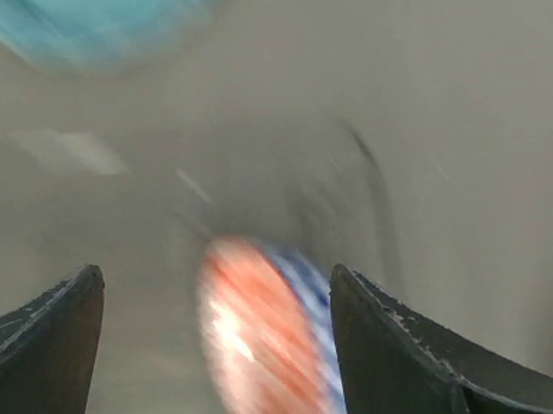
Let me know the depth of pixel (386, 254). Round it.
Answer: approx. 0.39 meters
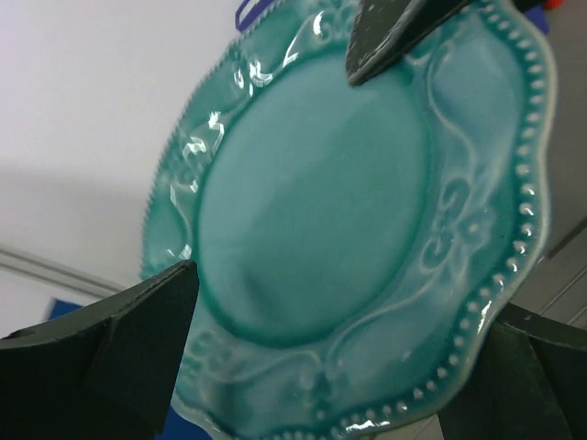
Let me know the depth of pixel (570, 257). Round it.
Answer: approx. 0.35 meters
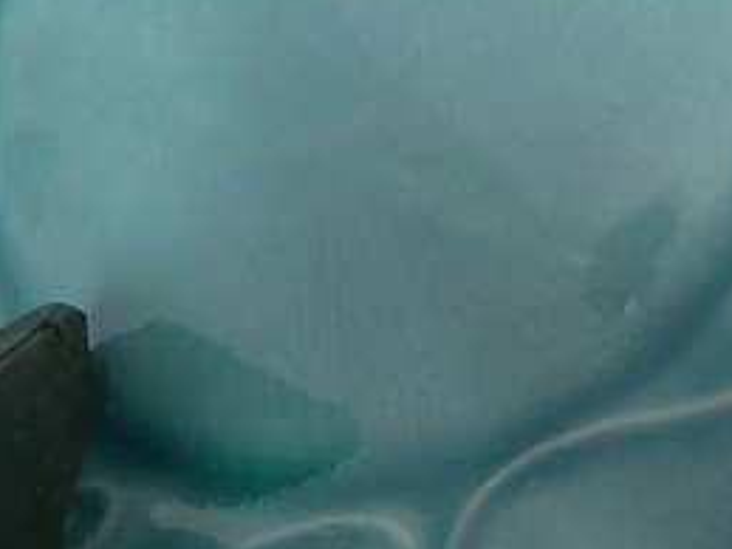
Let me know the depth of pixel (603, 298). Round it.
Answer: approx. 0.12 meters
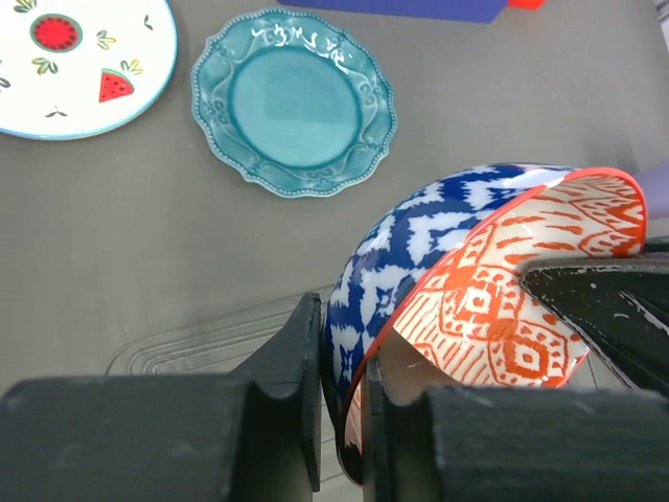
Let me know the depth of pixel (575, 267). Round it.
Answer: approx. 0.14 meters
